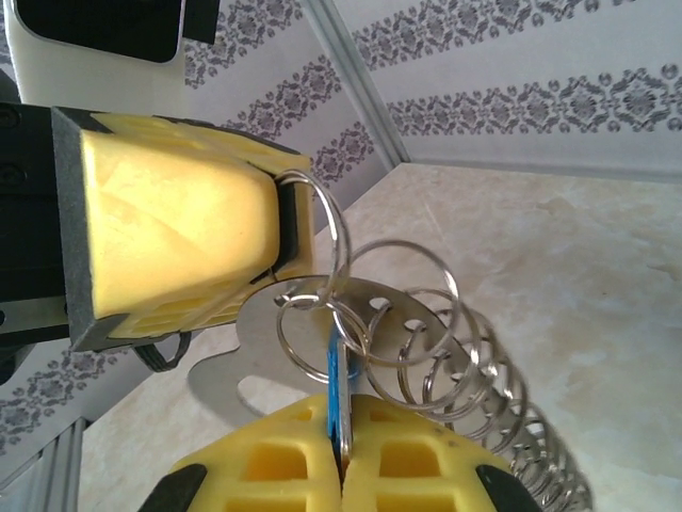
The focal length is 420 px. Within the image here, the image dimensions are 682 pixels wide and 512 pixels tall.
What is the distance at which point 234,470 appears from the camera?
0.064 metres

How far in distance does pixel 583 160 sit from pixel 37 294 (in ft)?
1.906

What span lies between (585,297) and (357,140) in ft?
1.793

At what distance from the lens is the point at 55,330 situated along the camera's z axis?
12.4 centimetres

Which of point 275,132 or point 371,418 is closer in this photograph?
point 371,418

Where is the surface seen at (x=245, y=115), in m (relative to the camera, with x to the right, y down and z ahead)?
(-0.160, -0.242, 0.700)

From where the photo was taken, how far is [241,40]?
66.8 cm

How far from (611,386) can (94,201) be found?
346 mm

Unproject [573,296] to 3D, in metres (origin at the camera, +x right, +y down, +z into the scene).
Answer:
(0.209, 0.032, 0.375)

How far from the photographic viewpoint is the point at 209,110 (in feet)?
2.201

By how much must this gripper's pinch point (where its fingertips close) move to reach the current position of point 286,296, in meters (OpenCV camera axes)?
(-0.014, -0.027, 0.008)

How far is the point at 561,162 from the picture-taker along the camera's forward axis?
55.3 cm

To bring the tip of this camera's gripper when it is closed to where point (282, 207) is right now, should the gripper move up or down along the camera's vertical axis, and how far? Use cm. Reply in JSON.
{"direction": "up", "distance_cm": 4.5}

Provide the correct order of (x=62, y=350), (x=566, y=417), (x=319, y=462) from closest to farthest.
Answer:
(x=319, y=462) < (x=566, y=417) < (x=62, y=350)

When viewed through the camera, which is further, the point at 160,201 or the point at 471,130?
the point at 471,130

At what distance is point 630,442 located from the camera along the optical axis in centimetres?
26.9

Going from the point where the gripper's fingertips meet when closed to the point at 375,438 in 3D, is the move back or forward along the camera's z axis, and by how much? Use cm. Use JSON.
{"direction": "back", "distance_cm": 2.2}

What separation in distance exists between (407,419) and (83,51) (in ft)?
0.447

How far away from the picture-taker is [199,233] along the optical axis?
0.070m

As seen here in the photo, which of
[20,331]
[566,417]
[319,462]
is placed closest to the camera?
[319,462]

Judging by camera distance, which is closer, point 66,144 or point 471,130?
point 66,144

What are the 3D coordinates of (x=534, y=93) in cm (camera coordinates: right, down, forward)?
(24.0, -20.8, 51.8)

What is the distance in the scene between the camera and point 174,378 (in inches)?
24.71

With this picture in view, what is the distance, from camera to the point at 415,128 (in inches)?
29.78

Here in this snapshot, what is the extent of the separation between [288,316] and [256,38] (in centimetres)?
69.0

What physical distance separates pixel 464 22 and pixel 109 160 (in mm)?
575

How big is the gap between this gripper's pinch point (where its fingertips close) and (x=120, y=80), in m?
0.122
